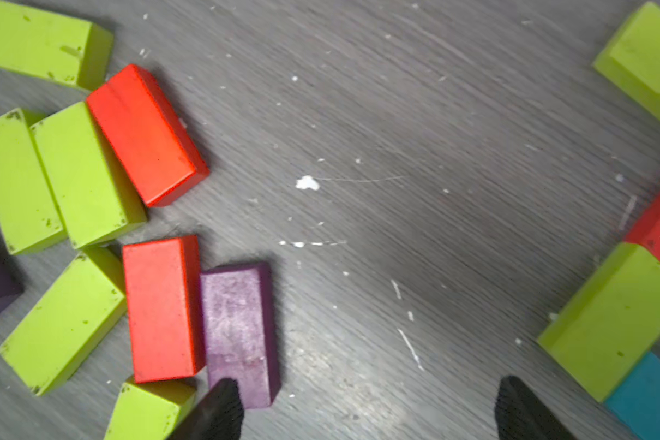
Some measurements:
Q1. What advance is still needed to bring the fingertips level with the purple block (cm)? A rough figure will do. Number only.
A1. 6

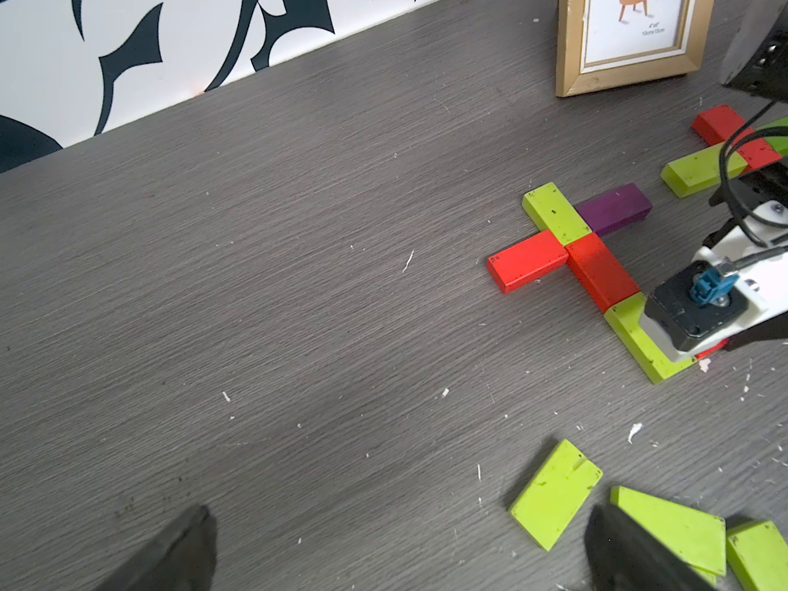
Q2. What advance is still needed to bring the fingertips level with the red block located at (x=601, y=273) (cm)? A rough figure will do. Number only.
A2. 22

